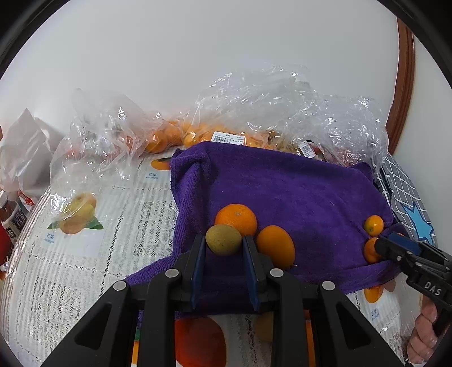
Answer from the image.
The yellow-green fruit at pixel 223,238 — how wide is it in reality?
Answer:
roughly 1.0 inches
How much distance separates the camera from the yellow-green fruit at pixel 223,238?
Answer:
roughly 4.5 inches
